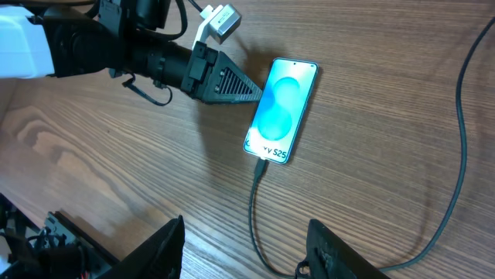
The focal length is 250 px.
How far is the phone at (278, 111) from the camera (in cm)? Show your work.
Physical span ≈ 14.7 cm
Endpoints: (263, 158), (296, 61)
Apparent span = √((296 − 263)² + (158 − 61)²) = 102 px
Depth = focal length × physical span / apparent span = 250 × 14.7 / 102 = 36.0 cm
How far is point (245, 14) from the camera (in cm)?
42.2
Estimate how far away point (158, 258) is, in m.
0.069
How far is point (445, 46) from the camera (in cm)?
28.9
